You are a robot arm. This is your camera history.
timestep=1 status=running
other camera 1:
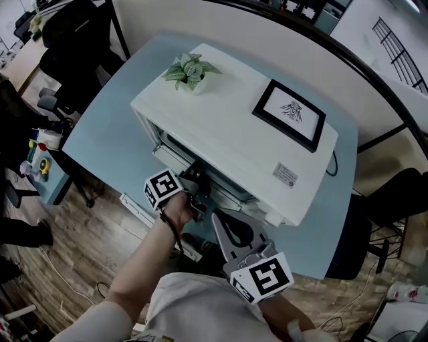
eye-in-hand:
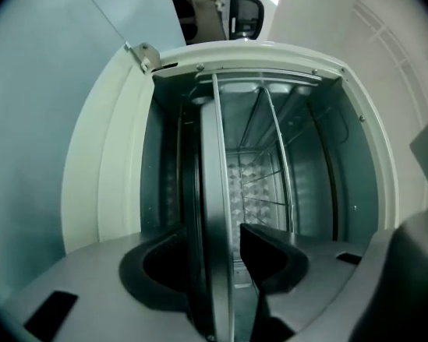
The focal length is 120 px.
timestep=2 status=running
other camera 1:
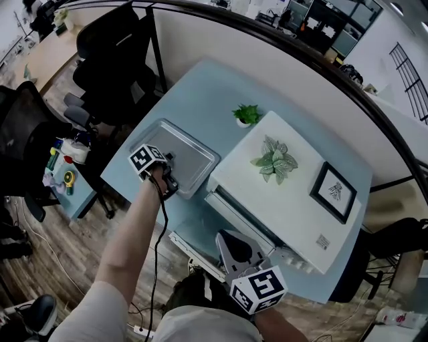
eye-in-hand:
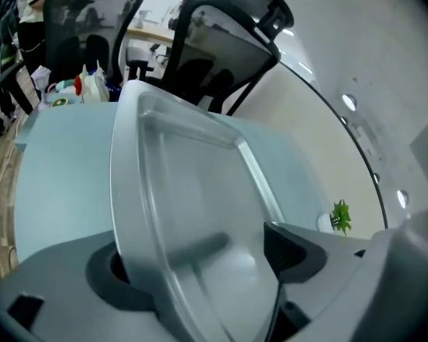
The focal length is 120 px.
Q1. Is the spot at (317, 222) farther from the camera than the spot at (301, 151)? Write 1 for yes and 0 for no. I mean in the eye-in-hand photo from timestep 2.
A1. 0

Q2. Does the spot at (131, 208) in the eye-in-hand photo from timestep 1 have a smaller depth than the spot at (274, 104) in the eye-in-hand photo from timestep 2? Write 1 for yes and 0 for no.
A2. 1

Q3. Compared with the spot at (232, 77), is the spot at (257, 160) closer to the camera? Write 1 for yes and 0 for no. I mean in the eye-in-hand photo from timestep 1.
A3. 0

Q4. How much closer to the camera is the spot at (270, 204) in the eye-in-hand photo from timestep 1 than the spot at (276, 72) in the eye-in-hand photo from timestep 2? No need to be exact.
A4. 20 centimeters

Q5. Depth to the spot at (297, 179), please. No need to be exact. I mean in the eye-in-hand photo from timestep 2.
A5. 29 centimeters

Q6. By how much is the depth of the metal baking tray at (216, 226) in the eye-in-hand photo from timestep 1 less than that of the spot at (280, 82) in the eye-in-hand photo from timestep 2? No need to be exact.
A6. 42 centimeters

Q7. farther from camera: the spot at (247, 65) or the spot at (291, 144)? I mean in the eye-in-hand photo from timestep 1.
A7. the spot at (291, 144)

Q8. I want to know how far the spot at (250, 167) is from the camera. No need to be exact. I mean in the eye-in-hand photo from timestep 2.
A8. 20 centimeters

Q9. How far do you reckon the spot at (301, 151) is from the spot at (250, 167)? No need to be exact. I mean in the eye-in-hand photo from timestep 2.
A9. 47 centimeters

